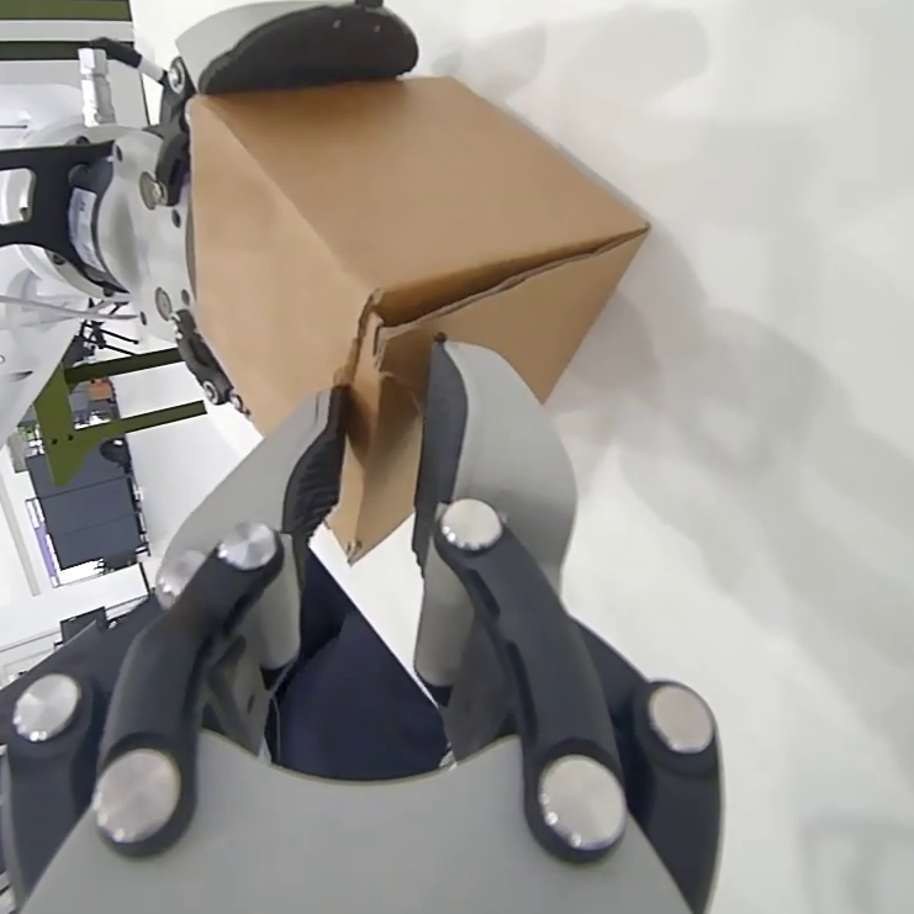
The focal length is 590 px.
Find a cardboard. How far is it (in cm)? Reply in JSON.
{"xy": [360, 223], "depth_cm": 11.8}
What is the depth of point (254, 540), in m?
0.086
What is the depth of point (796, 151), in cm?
10.5
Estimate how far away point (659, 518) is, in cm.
15.6
